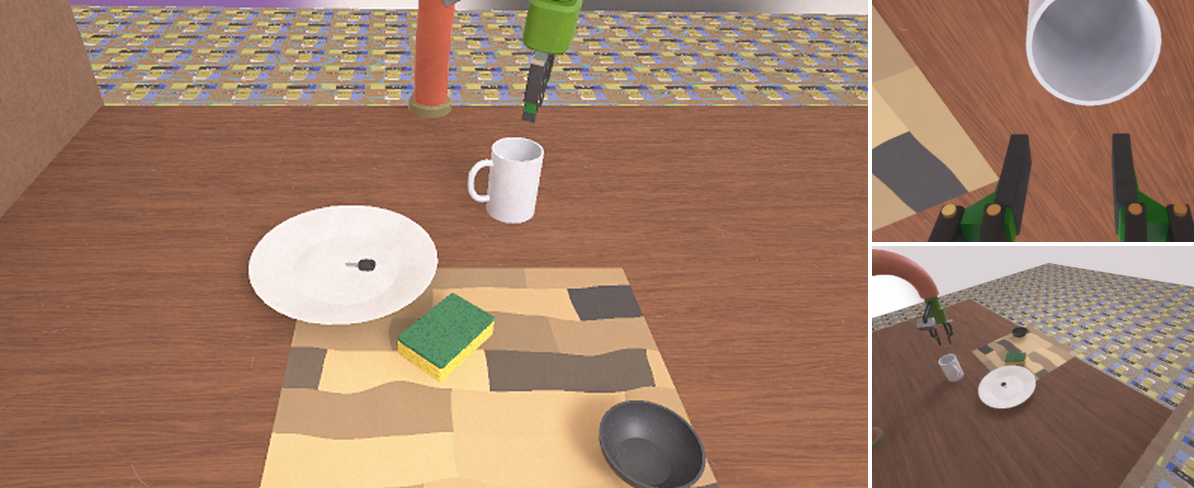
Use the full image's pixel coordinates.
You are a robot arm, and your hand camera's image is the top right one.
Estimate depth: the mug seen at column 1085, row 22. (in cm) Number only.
32.3
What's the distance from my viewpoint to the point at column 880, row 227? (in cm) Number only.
45.6
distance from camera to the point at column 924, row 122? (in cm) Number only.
38.3
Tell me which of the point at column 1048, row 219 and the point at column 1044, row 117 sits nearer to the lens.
point at column 1044, row 117
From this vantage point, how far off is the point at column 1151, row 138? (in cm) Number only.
39.2
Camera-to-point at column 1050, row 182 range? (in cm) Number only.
42.4
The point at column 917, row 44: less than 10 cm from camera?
No.
